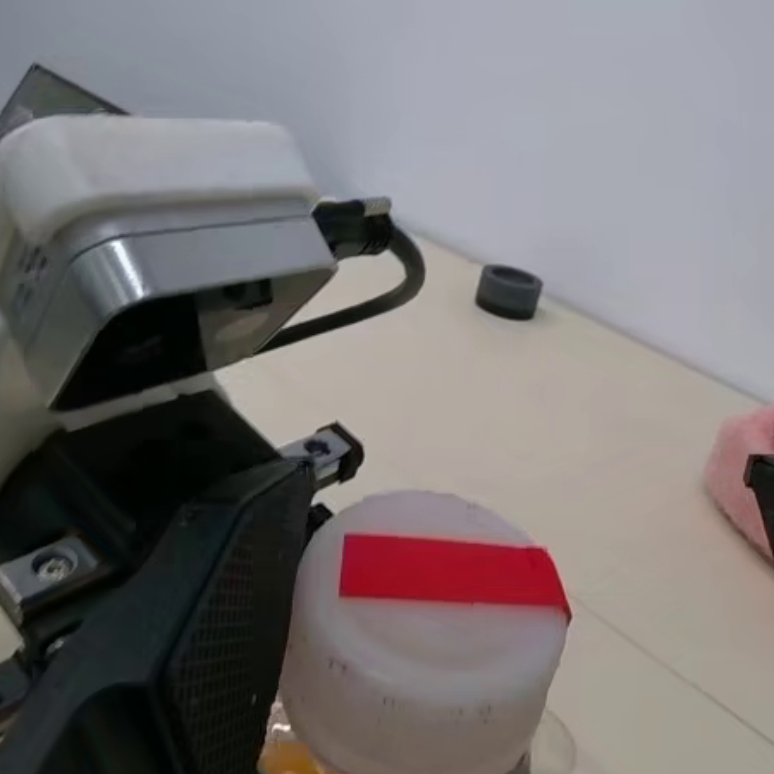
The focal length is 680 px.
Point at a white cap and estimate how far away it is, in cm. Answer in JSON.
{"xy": [417, 697], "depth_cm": 8.6}
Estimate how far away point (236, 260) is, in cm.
9.9
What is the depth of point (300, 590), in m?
0.09
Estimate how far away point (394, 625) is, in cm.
9.1
